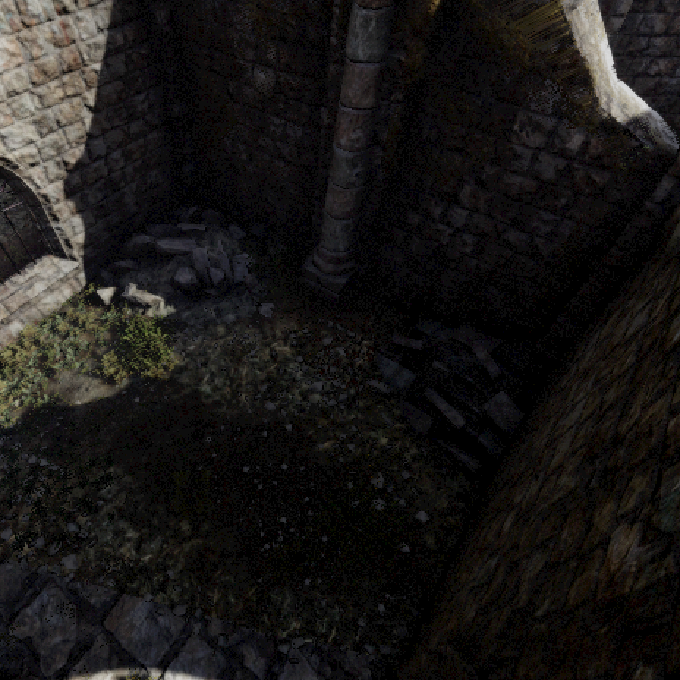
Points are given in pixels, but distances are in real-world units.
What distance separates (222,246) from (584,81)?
7.15m

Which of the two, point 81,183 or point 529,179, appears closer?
point 529,179

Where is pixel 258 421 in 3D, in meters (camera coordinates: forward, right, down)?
(8.56, -1.55, 1.48)

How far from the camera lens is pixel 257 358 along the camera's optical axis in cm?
931

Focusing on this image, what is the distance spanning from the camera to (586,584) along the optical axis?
3.09 m

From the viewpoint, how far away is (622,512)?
10.4ft

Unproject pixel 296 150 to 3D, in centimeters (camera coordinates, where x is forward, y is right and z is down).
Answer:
(884, -87, -364)

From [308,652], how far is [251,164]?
882cm

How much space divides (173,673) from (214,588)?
1.14 m

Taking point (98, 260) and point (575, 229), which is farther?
point (98, 260)

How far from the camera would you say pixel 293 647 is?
6715mm

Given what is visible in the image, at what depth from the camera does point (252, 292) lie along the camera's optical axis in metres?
10.1

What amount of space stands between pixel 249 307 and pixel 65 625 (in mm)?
6277

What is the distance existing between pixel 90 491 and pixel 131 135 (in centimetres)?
690

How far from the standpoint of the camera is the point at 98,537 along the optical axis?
23.6 feet

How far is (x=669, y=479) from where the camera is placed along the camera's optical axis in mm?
2816

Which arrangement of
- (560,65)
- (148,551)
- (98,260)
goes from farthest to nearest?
(98,260) → (148,551) → (560,65)

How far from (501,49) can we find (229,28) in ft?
15.3

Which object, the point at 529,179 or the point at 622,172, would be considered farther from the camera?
the point at 529,179

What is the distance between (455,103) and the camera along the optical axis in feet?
22.7

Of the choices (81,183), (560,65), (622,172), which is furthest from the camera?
(81,183)

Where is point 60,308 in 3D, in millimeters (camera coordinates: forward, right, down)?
(9554, -6084, -697)

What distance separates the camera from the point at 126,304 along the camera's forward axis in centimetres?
957
